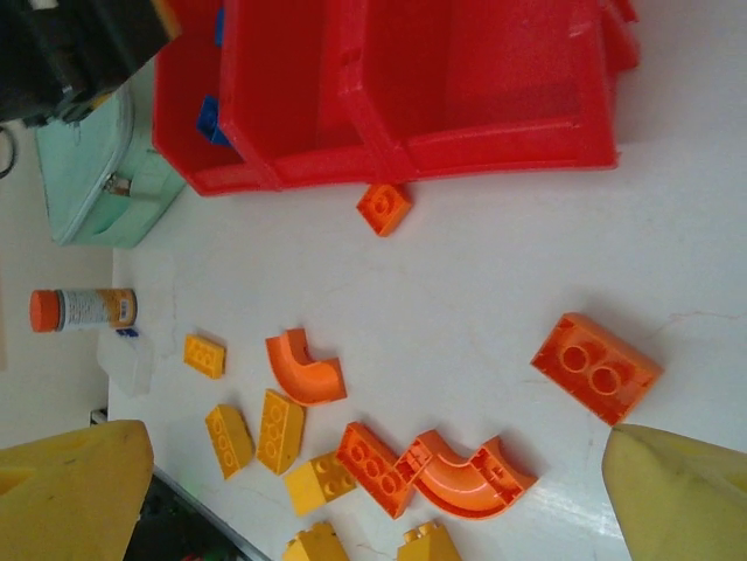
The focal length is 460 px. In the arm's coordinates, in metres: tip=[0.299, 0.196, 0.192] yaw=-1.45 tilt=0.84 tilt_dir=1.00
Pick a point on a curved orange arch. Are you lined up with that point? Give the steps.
Curved orange arch: pixel (312, 382)
Going straight down, the gripper lands at: (596, 361)
Error right in the picture ≈ -0.209 m
Error up in the picture ≈ -0.038 m
Picture right, in the arm's axes = (cos(yaw), sin(yaw)) = (cos(-1.45), sin(-1.45)) = (0.121, -0.993)
Picture up, in the arm's axes = (-sin(yaw), cos(yaw)) = (0.993, 0.121)
Move = error right * picture right + error up * picture up = -0.209 * (0.121, -0.993) + (-0.038) * (0.993, 0.121) = (-0.063, 0.203) m
New position = tip + move = (0.299, 0.196) + (-0.063, 0.203) = (0.236, 0.399) m
Distance to move = sqrt((-0.063)^2 + 0.203^2) = 0.213 m
Lined up (within 0.02 m)? 0.213 >= 0.02, so no
